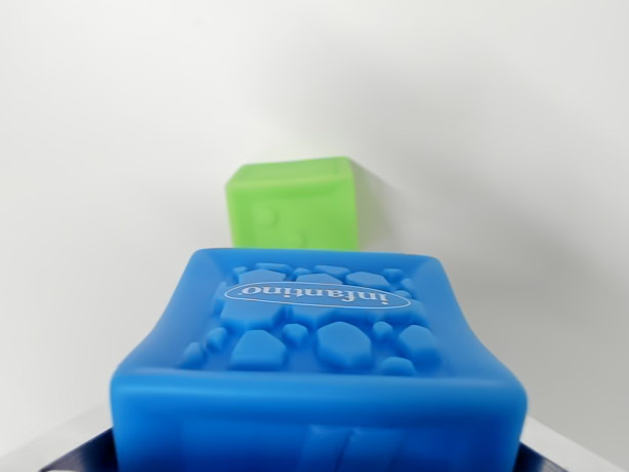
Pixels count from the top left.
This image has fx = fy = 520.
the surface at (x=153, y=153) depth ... 26.7 cm
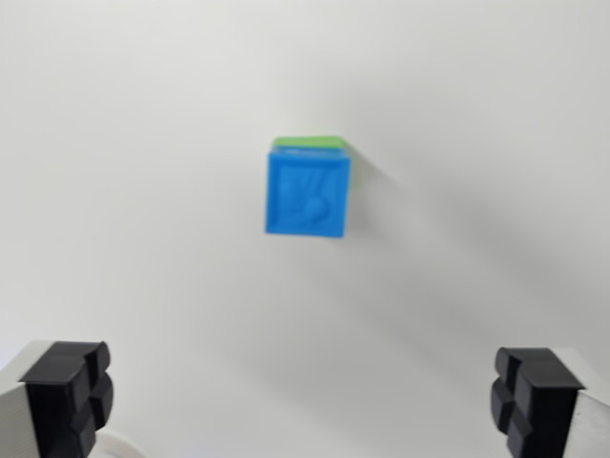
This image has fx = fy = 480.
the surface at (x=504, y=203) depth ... 43.0 cm
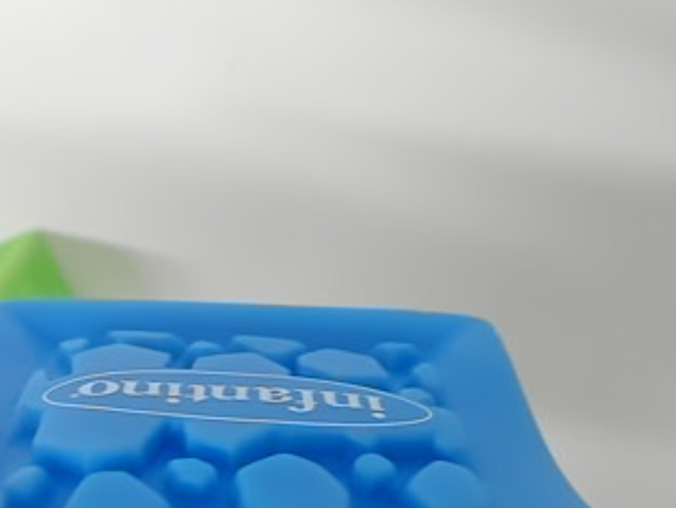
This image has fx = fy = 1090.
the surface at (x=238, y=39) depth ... 24.7 cm
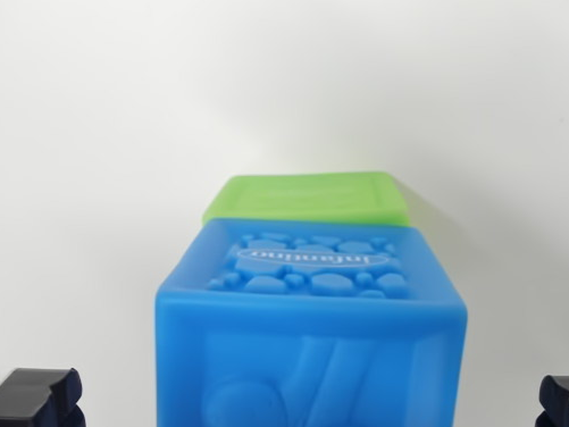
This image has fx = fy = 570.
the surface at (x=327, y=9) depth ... 18.9 cm
